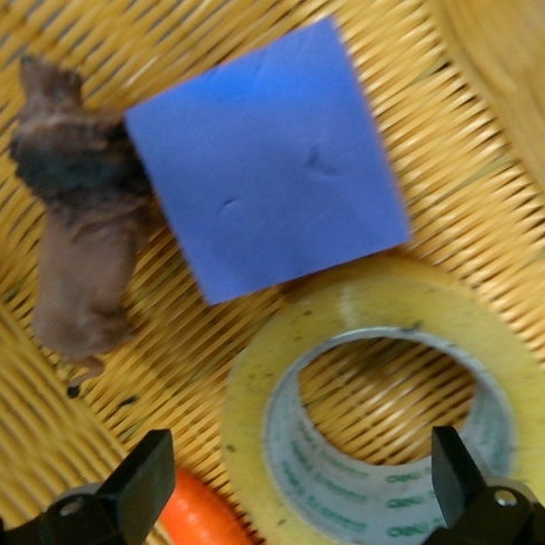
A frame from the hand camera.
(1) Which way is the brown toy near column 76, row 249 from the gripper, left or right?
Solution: Left.
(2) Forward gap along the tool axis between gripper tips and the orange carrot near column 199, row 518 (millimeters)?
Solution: 19 millimeters.
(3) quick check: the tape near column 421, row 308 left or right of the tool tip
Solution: Right.
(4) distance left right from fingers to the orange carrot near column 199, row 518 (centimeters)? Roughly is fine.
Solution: Left 5 centimeters.
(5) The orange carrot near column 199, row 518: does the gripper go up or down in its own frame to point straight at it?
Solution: Down.
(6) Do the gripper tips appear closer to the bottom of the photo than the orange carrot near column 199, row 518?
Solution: No.
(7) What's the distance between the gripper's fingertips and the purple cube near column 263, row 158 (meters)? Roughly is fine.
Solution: 0.10 meters.
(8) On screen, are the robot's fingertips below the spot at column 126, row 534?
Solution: No.
